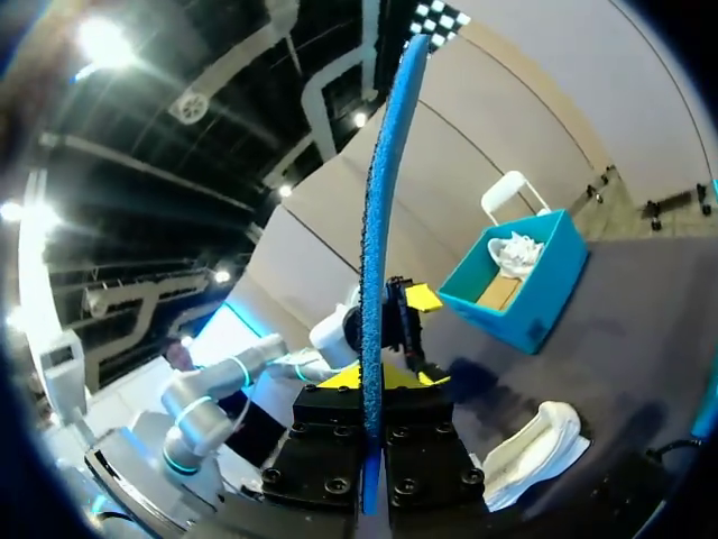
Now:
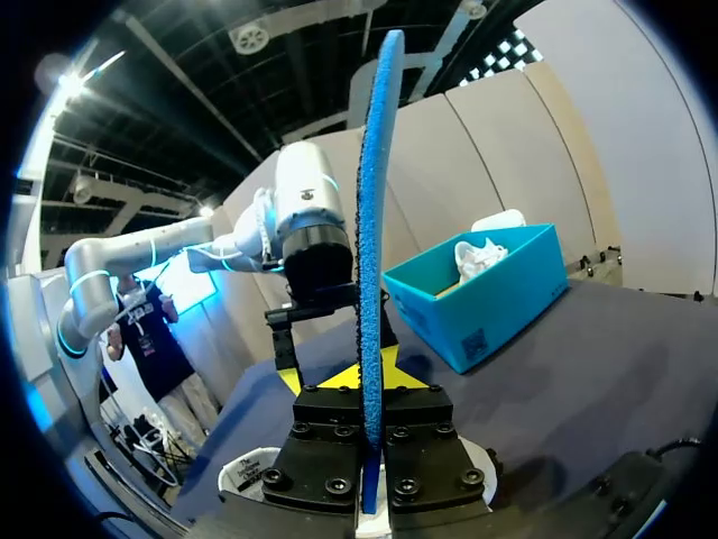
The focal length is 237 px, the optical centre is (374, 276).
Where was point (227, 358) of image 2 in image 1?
hidden
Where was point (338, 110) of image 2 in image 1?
[302, 135]
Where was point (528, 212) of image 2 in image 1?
[524, 167]
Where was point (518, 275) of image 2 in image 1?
[552, 266]
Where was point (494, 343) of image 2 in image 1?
[548, 323]
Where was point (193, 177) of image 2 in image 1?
[196, 251]
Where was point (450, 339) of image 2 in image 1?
[518, 333]
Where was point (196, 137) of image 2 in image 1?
[184, 214]
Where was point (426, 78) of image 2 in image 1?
[368, 70]
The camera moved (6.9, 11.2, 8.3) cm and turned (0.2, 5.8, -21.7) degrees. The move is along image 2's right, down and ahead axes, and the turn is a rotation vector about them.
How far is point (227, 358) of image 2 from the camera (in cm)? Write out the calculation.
Match in image 1: hidden, so can't triangulate
Depth ≈ 179.8 cm
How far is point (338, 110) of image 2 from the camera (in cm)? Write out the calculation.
Match in image 1: (302, 135)
Lens distortion: too large to triangulate
Depth ≈ 448.5 cm
